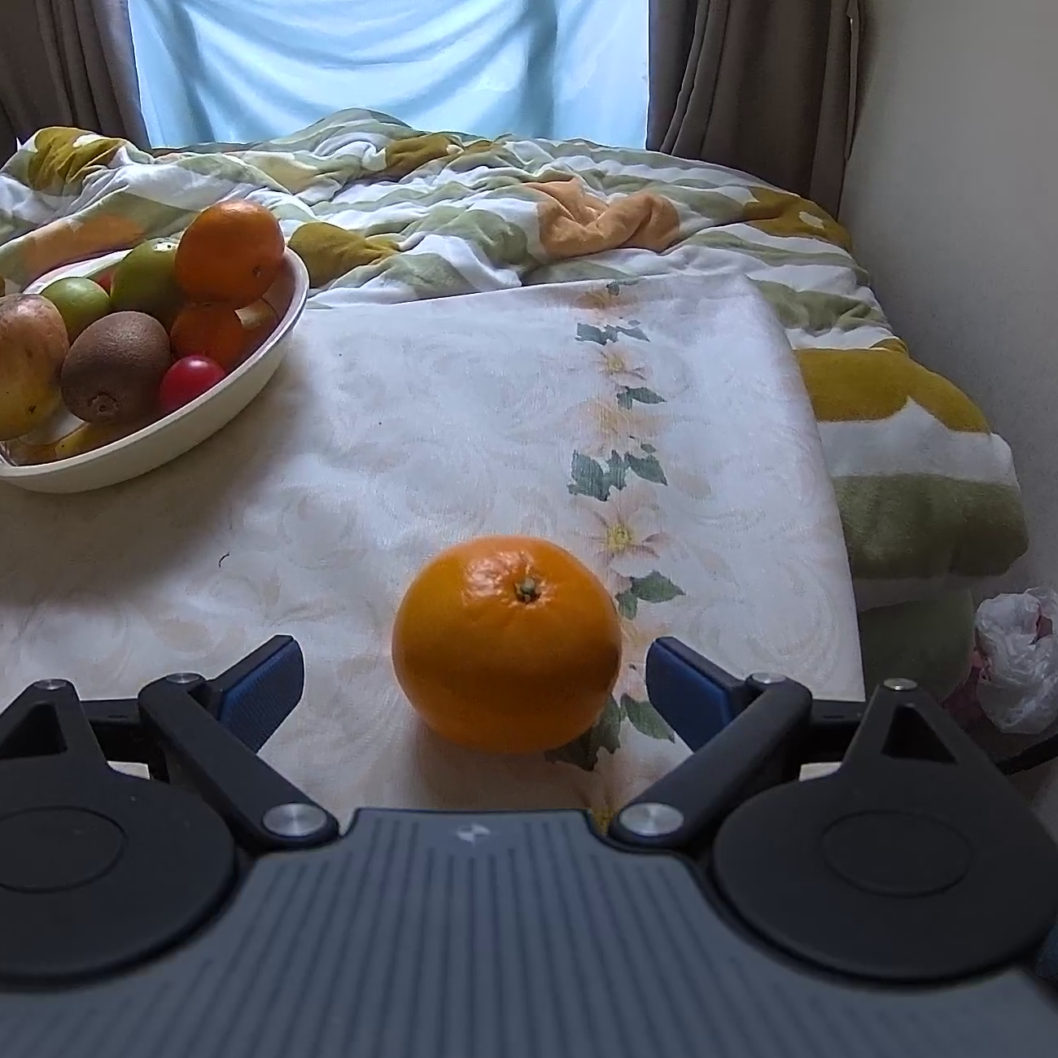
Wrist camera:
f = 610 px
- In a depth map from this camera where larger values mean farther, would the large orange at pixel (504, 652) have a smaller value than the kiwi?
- Yes.
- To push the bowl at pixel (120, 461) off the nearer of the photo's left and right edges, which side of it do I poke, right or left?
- Right.
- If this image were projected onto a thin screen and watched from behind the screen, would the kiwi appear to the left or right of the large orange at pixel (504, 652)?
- Right.
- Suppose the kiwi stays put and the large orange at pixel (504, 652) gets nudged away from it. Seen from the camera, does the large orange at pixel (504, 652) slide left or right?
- Right.
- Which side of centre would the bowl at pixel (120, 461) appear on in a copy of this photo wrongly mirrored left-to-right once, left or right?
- Right.
